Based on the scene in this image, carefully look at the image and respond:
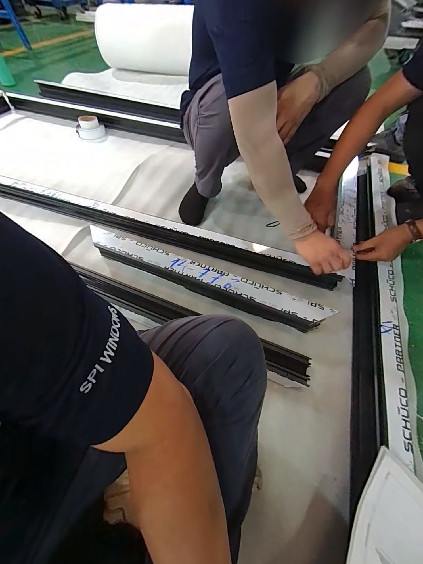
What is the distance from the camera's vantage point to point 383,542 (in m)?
0.325

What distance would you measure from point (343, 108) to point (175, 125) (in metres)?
0.783

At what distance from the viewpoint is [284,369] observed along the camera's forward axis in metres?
0.528

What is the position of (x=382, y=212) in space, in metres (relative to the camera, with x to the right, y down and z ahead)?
(0.606, -0.247, 0.805)

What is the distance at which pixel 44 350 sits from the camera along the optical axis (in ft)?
0.501

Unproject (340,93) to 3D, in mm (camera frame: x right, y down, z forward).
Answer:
(364, -530, 640)

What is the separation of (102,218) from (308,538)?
0.938 m

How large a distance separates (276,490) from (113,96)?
1.869 meters

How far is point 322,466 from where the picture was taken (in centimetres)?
44.6

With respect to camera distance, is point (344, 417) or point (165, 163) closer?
point (344, 417)

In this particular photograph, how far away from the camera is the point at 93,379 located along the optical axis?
171 millimetres

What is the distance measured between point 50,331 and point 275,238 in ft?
2.360

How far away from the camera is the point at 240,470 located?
29.6 centimetres

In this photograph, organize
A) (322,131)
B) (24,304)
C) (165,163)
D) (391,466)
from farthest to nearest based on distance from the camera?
1. (165,163)
2. (322,131)
3. (391,466)
4. (24,304)

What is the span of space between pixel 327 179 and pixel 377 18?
346 mm

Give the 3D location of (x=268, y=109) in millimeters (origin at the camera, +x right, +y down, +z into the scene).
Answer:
(116, -346, 457)

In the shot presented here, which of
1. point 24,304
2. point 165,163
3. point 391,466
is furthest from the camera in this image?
point 165,163

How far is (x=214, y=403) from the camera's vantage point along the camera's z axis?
0.286 m

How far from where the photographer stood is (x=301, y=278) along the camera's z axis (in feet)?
2.327

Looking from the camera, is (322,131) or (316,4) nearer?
(316,4)

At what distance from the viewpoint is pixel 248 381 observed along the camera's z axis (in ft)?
0.990

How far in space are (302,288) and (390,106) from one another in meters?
0.537

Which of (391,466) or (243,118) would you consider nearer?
(391,466)
